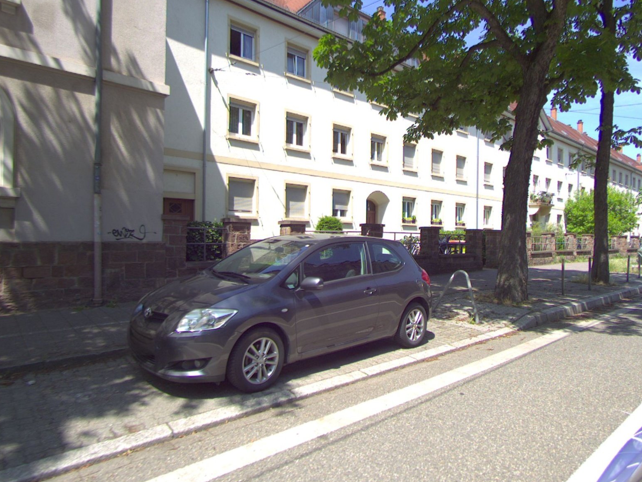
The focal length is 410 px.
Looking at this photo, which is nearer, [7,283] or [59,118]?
[7,283]

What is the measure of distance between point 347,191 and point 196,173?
7.93 meters

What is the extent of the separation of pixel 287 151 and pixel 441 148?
1167cm

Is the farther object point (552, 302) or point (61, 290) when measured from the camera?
point (552, 302)

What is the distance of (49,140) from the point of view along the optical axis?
6872mm

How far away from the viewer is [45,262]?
684 centimetres

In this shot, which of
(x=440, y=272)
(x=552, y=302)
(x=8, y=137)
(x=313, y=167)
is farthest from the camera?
(x=313, y=167)

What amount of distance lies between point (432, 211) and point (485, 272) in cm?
1043

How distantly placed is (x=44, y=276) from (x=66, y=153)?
2.07m

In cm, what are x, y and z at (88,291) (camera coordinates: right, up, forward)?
(-414, -86, 726)

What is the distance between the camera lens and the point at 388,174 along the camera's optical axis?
21.9m

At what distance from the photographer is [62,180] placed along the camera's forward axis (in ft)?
23.1

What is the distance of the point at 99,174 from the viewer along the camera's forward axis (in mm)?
7297

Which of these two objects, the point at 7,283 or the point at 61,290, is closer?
the point at 7,283

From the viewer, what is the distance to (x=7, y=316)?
6245mm

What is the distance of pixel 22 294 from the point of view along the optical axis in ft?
21.8

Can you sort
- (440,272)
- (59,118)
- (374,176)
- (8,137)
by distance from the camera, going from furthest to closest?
(374,176)
(440,272)
(59,118)
(8,137)

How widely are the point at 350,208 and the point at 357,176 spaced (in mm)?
1640

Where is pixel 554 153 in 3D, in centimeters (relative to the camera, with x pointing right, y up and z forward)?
(2070, 745, 3662)

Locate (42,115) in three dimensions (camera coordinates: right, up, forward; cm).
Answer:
(-469, 203, 681)

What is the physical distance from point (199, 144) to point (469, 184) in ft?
61.9

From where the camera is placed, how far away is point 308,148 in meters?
18.3

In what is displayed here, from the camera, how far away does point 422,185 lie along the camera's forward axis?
23.9m
